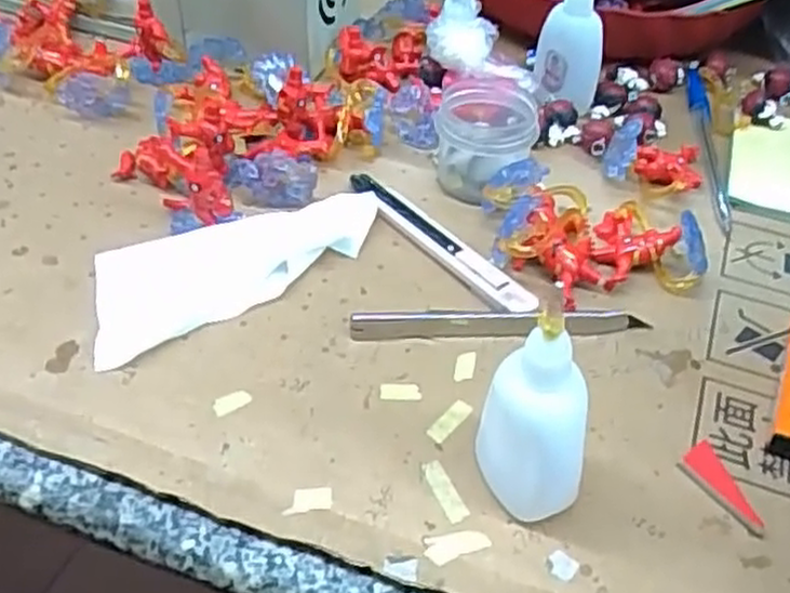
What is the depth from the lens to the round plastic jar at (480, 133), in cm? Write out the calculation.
Edges: (479, 78), (479, 204)
Real size across the line of sight ~ 6.8 cm
Size in the image = 204 - 78 = 126 px
Focal length ~ 810 px
Depth = focal length * real size / size in the image = 810 * 6.8 / 126 = 43.7 cm
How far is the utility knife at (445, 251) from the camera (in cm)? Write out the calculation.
Edges: (350, 176), (533, 313)
Real size across the line of sight ~ 11.2 cm
Size in the image = sqrt((533 - 350)**2 + (313 - 176)**2) = 229 px
Depth = focal length * real size / size in the image = 810 * 11.2 / 229 = 39.6 cm
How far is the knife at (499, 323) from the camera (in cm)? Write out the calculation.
Edges: (349, 327), (645, 321)
Real size across the line of sight ~ 13.4 cm
Size in the image = sqrt((645 - 349)**2 + (327 - 321)**2) = 296 px
Depth = focal length * real size / size in the image = 810 * 13.4 / 296 = 36.7 cm
